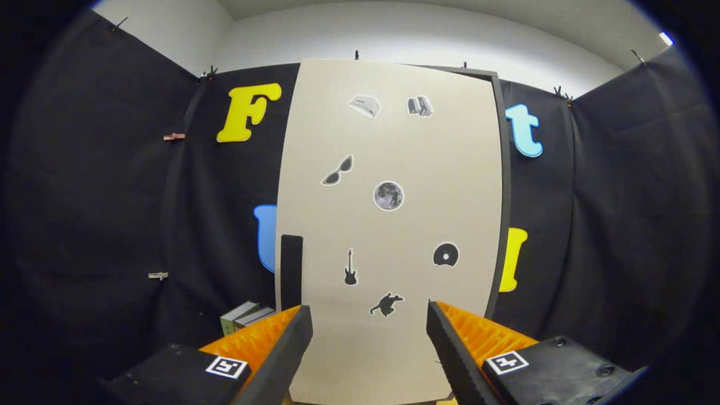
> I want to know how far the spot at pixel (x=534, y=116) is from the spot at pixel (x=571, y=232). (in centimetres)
62.5 centimetres
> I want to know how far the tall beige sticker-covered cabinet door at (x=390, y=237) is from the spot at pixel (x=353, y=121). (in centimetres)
21.2 centimetres
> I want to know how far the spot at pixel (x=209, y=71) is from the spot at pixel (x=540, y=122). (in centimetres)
180.5 centimetres
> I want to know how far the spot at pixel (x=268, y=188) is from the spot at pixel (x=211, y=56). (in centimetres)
112.5 centimetres
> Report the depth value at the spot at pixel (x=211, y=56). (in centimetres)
105.9 centimetres
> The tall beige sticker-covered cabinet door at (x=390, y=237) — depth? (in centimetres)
36.1 centimetres
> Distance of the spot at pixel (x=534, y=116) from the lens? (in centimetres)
86.9 centimetres
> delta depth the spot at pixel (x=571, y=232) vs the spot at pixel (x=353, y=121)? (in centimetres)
43.4 centimetres
